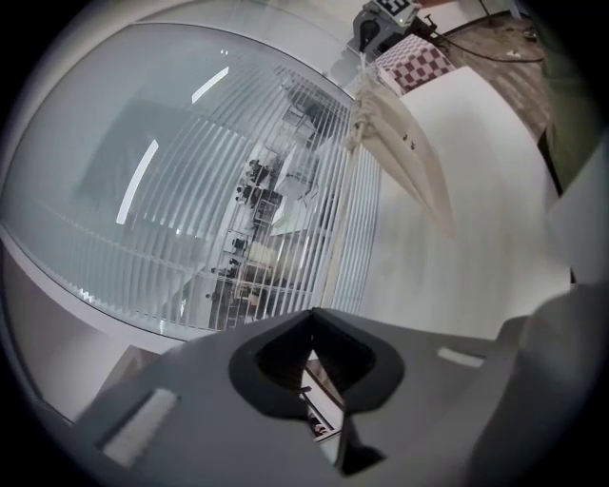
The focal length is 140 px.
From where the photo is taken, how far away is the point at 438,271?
29.6cm

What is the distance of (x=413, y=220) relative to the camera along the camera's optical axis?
0.40 m

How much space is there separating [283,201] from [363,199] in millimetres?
328

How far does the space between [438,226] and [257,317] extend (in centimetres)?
55.8

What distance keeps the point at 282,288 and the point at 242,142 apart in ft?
1.36

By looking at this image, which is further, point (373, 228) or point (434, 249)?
point (373, 228)

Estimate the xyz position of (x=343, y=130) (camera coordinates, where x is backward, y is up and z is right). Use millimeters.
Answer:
(-502, 469, 162)

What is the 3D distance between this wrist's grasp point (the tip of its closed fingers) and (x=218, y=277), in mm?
282

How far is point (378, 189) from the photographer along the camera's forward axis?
1.822 ft

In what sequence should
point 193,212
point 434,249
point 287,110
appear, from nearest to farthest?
point 193,212 < point 434,249 < point 287,110

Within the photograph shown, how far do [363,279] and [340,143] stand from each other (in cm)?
53.0

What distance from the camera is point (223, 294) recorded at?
30.0cm

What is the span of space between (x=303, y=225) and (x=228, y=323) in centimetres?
32.6

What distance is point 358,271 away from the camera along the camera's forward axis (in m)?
0.49

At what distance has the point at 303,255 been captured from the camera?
16.06 inches

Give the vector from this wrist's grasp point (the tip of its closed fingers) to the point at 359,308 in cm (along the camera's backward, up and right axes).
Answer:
(-36.0, -18.5, 18.5)

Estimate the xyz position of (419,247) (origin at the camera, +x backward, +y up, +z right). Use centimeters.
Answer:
(-36.1, -1.6, 33.8)

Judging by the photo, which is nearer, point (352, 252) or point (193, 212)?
point (193, 212)

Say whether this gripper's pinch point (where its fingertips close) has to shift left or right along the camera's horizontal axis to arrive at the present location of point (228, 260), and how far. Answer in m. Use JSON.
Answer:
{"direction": "left", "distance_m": 0.187}

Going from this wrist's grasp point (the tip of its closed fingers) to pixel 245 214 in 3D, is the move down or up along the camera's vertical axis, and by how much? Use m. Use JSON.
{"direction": "up", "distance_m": 0.122}

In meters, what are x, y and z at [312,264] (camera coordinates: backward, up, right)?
(-0.420, -0.067, 0.021)

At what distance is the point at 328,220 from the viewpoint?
45.3 centimetres

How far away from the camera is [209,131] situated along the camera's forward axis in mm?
280

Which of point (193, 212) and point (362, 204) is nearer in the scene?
point (193, 212)

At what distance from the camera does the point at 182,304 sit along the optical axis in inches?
9.76

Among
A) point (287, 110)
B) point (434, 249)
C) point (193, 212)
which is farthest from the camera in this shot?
point (287, 110)

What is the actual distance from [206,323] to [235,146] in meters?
0.45
